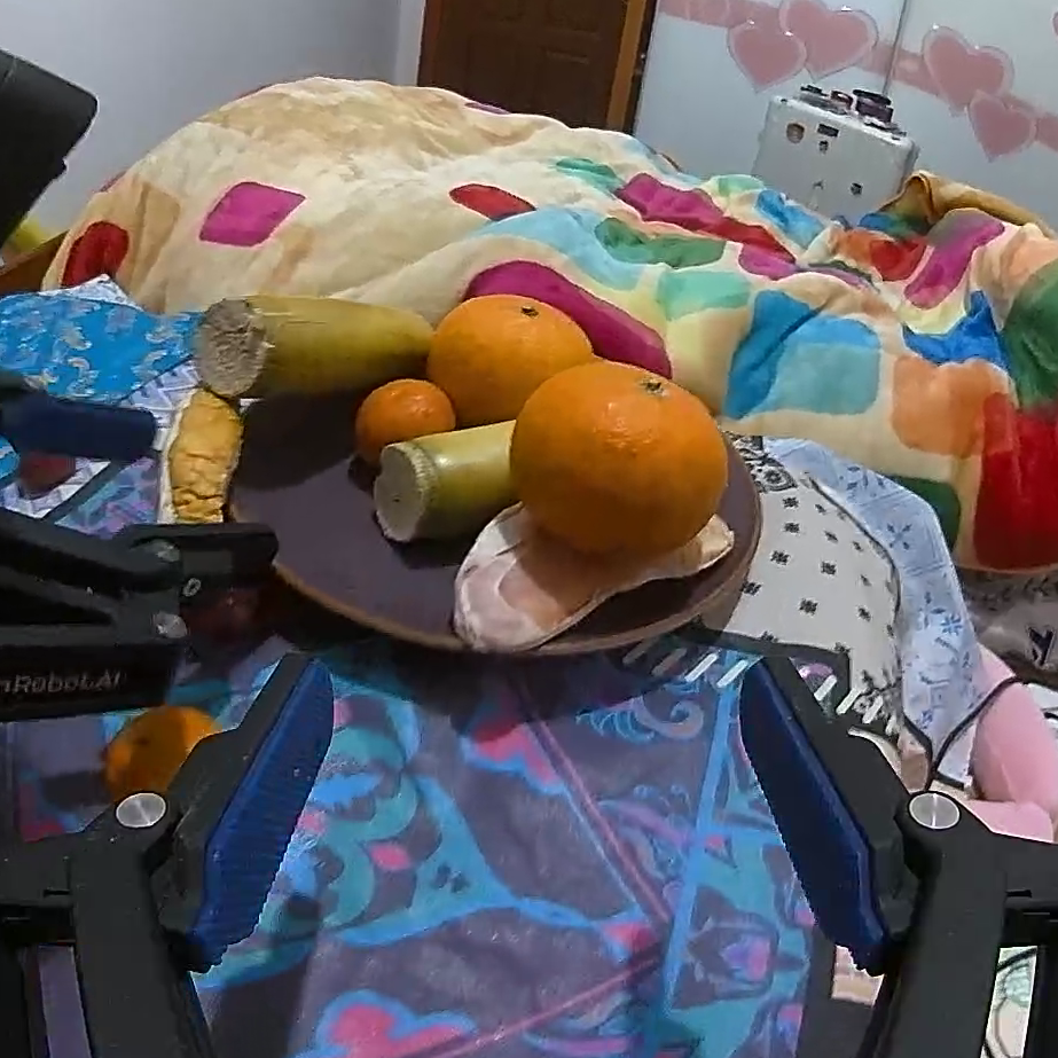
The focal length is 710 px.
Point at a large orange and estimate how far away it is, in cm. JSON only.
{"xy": [619, 461], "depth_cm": 18.0}
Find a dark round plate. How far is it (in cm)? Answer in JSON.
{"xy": [300, 482], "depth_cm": 24.6}
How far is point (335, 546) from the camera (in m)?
0.22
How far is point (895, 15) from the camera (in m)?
1.41
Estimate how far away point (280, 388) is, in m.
0.22
